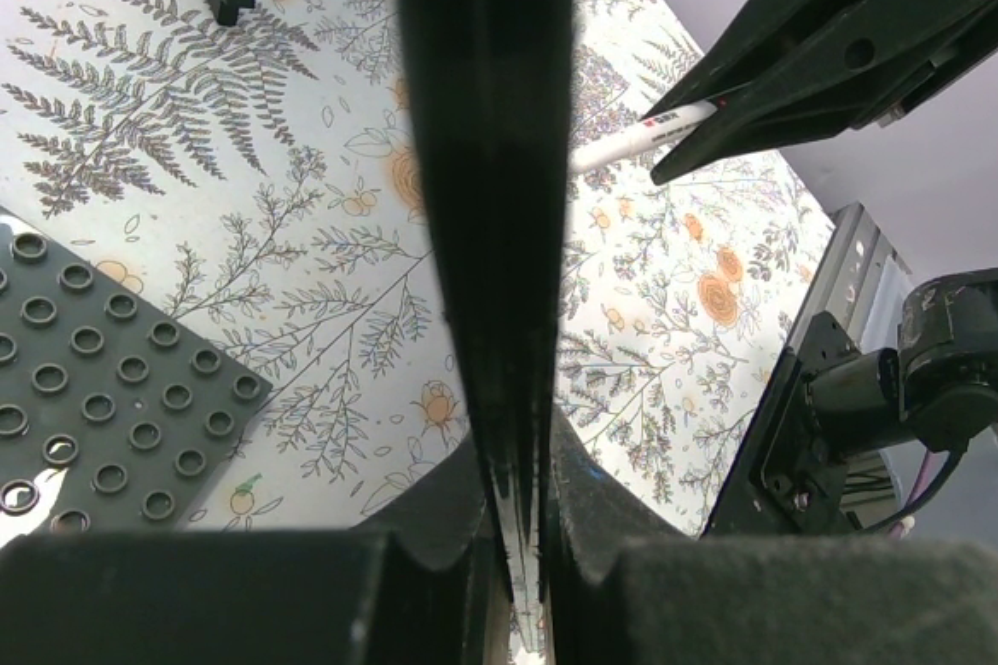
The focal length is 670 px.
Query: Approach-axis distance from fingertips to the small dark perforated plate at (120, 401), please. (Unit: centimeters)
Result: about 3.8 centimeters
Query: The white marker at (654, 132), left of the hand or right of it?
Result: right
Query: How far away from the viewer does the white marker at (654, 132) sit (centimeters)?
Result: about 22.3 centimeters
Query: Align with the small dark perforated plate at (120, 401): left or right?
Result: left
